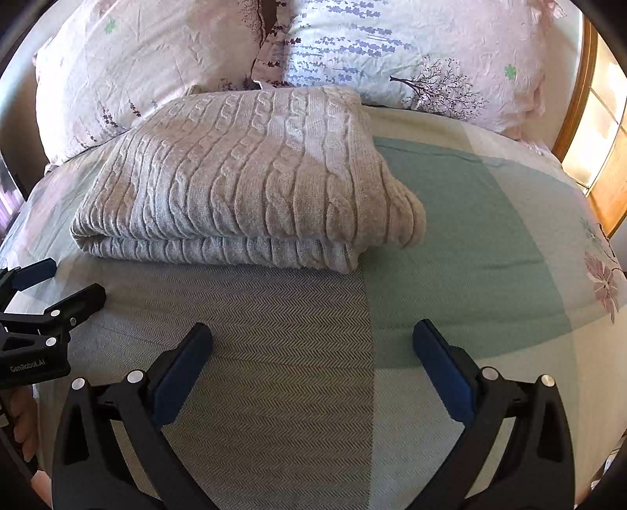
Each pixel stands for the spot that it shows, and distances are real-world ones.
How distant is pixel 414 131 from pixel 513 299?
0.689ft

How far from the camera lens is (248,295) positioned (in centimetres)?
11.5

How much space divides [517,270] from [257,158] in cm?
17.6

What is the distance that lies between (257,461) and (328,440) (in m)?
0.03

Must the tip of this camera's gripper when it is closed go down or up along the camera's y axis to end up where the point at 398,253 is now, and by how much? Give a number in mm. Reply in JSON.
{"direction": "up", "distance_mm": 40}

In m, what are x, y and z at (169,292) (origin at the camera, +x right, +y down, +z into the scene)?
(-0.079, 0.019, 0.114)

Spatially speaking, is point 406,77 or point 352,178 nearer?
point 352,178

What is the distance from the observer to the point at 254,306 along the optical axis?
0.368ft

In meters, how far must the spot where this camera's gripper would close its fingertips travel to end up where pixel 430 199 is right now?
0.12

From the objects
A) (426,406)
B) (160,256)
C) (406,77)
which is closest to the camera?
(426,406)

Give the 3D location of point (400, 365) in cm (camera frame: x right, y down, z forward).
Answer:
(3.9, 4.8, 9.6)

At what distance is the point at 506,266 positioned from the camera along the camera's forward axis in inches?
4.95

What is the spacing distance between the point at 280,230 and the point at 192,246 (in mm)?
49

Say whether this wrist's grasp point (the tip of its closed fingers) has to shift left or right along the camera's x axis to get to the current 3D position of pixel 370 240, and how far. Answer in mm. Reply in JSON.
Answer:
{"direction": "right", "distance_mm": 21}

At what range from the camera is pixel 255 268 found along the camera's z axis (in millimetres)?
124

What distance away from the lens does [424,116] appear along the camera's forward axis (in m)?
0.26

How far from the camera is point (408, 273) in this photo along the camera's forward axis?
0.404 ft

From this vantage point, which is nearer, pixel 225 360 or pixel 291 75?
pixel 225 360

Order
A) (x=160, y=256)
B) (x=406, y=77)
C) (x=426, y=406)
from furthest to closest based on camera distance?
(x=406, y=77), (x=160, y=256), (x=426, y=406)

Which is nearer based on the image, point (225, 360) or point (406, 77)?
point (225, 360)

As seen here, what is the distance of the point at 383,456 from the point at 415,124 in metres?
0.31

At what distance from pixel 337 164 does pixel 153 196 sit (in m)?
0.08

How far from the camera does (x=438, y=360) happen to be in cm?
7.8

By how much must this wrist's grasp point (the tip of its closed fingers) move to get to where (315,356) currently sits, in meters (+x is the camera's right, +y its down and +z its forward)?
(-0.001, 0.006, -0.030)

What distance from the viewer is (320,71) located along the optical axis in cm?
24.1

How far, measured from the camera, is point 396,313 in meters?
0.11

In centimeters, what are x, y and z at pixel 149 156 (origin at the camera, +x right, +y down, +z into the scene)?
(-8.8, -5.4, 9.7)
